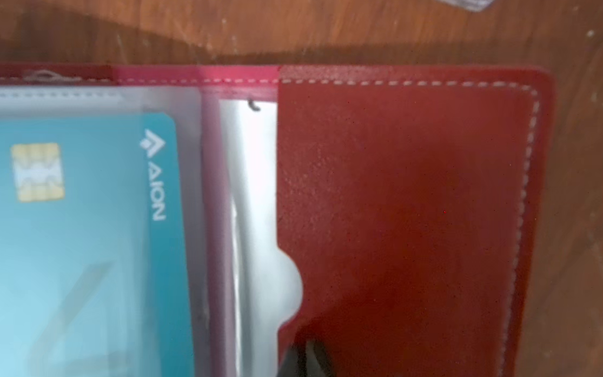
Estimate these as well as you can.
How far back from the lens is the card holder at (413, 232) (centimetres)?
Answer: The card holder at (413, 232) sits about 8.6 cm away.
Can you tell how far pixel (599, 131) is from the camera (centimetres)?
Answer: Around 8.5 cm.
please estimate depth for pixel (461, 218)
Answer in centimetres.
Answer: That's 8.5 cm.
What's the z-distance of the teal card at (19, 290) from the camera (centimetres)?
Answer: About 7.8 cm.
